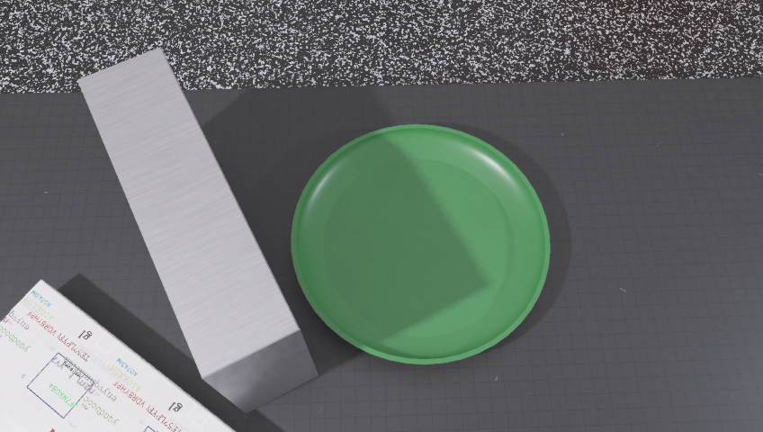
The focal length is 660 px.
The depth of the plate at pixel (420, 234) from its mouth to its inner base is 0.016 m.
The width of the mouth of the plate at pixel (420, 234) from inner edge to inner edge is 0.194 m.
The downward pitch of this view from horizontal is 66 deg.
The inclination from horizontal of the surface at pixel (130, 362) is 0 deg.
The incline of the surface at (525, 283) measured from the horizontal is 30 deg.
